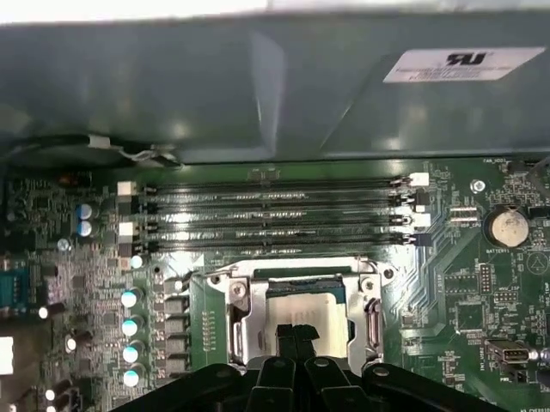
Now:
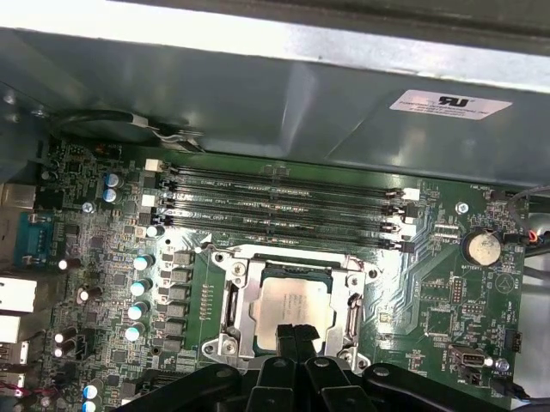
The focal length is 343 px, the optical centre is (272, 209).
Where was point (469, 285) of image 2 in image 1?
[498, 271]
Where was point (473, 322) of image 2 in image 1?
[508, 311]
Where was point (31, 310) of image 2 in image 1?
[10, 371]
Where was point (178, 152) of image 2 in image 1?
[155, 169]
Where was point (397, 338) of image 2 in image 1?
[426, 341]
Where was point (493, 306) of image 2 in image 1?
[528, 291]
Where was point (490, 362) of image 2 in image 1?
[535, 355]
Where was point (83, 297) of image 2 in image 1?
[70, 346]
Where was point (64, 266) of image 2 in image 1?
[44, 314]
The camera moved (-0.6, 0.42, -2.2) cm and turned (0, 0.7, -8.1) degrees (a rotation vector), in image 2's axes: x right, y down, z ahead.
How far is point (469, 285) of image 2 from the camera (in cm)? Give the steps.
Match in image 1: (498, 271)
Lens distortion: small
Corrected for the turn = (498, 271) rotated by (0, -0.7, 8.1) degrees = (481, 301)
Disparity in y = 301 - 285 = 16 px
Pixels from centre = 301 - 209 = 92 px
Depth = (focal length · move down - pixels from centre · move ahead) / disparity = (343 · 0.42 - 92 · (-2.2)) / 16 = (144.06 - (-202.4)) / 16 = 346.46 / 16 = 21.7 cm
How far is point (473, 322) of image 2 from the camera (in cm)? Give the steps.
Match in image 1: (508, 311)
Lens distortion: small
Corrected for the turn = (508, 311) rotated by (0, -0.7, 8.1) degrees = (485, 342)
Disparity in y = 342 - 322 = 20 px
Pixels from centre = 342 - 209 = 133 px
Depth = (focal length · move down - pixels from centre · move ahead) / disparity = (343 · 0.42 - 133 · (-2.2)) / 20 = (144.06 - (-292.6)) / 20 = 436.66 / 20 = 21.8 cm
